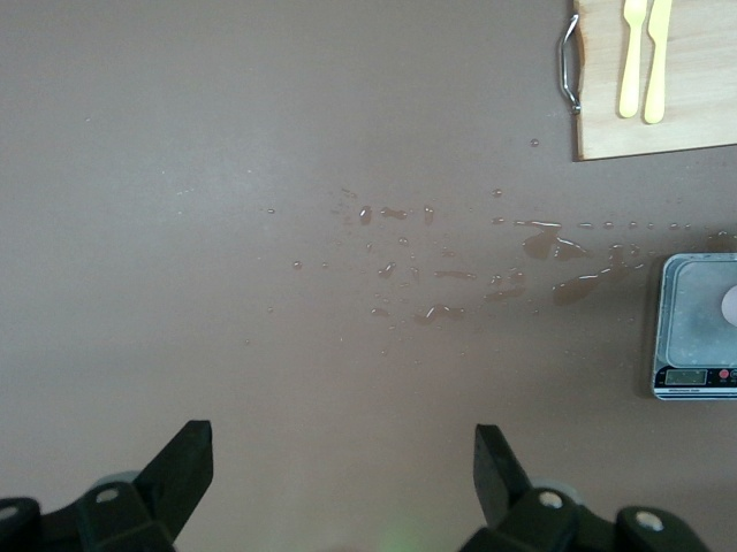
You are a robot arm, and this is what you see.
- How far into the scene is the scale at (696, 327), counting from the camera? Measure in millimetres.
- 572 millimetres
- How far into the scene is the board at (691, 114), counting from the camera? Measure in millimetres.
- 548 millimetres
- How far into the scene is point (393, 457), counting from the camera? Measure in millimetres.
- 657 millimetres
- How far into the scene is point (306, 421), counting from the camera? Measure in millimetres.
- 649 millimetres
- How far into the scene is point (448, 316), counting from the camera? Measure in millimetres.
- 616 millimetres
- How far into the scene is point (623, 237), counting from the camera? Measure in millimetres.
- 592 millimetres
